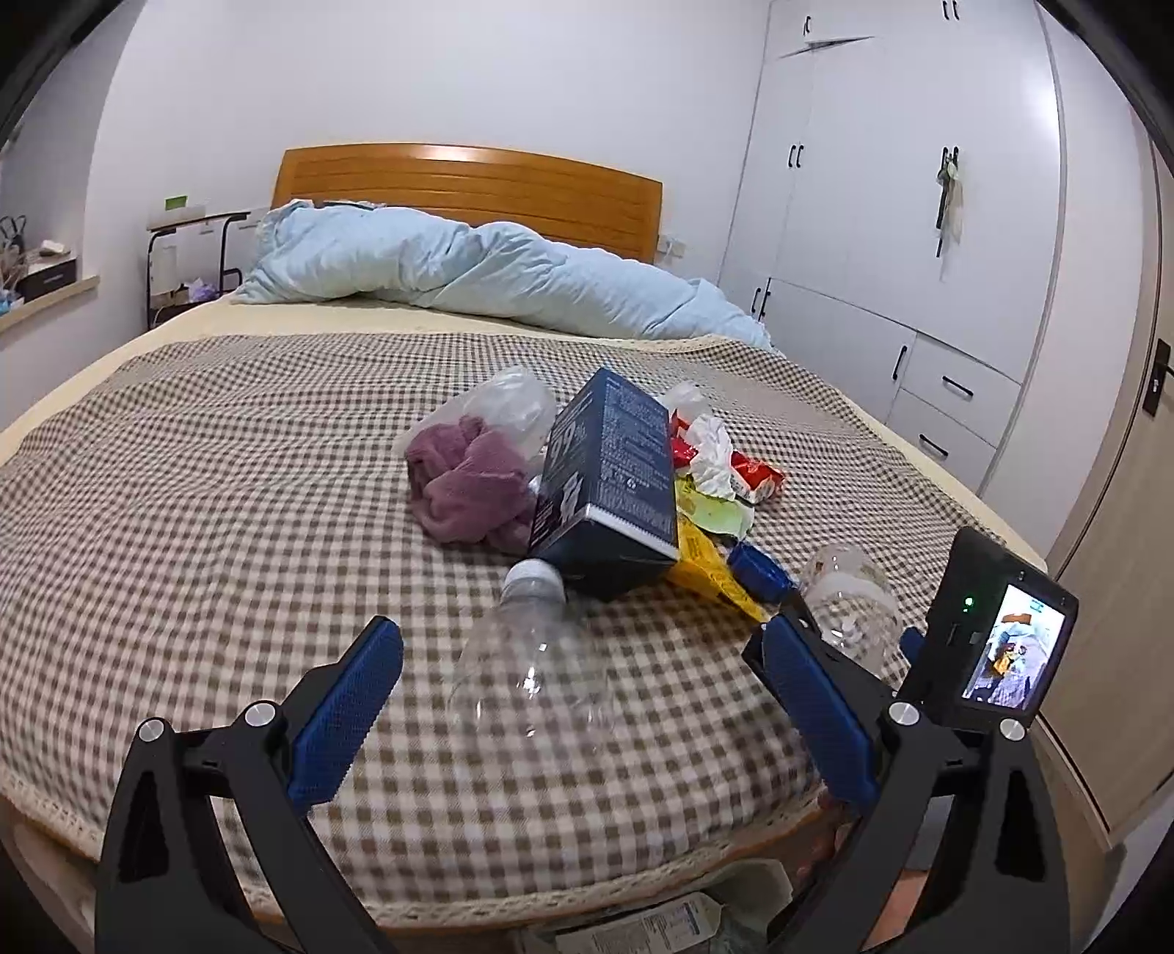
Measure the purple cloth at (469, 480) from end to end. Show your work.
Actual span ≈ 7.5 cm
Opposite edges: (460, 542), (480, 419)
Apparent span = sqrt((480 - 460)^2 + (542 - 419)^2) = 125 px
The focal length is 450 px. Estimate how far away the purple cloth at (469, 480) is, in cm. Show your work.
Distance = focal length * actual span / apparent span = 450 * 7.5 / 125 = 27.0 cm
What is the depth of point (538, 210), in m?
1.703
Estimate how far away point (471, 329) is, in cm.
86.3
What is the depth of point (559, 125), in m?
1.551
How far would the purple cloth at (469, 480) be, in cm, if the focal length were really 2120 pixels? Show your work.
Distance = focal length * actual span / apparent span = 2120 * 7.5 / 125 = 127.2 cm
